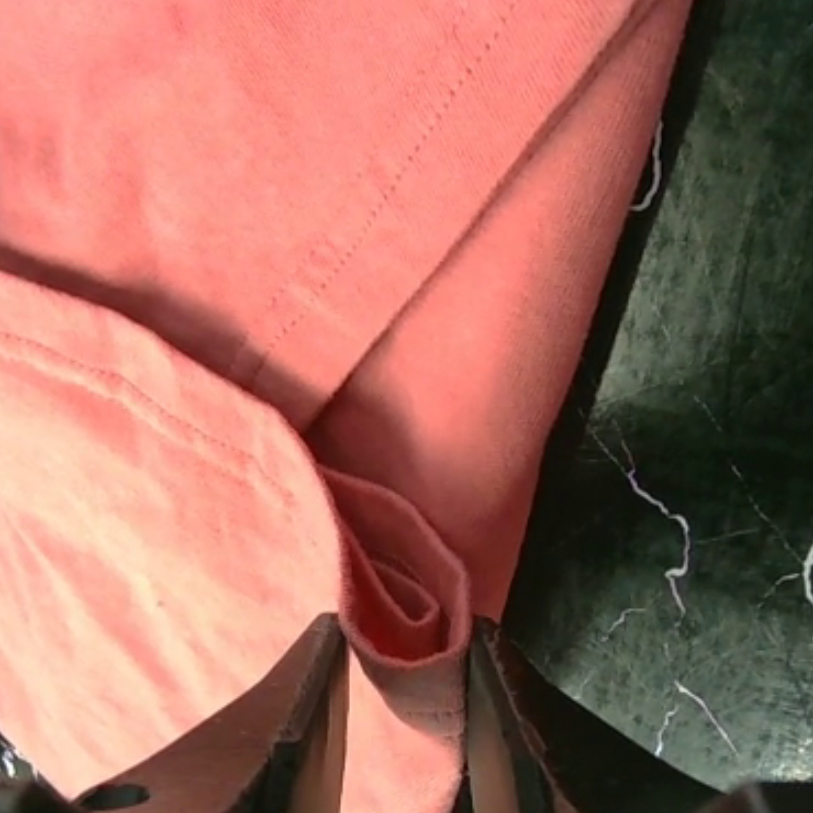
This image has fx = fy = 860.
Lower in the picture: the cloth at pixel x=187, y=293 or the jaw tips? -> the jaw tips
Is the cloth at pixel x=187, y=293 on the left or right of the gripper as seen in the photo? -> left
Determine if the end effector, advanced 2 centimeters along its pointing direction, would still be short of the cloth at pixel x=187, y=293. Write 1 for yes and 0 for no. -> 1
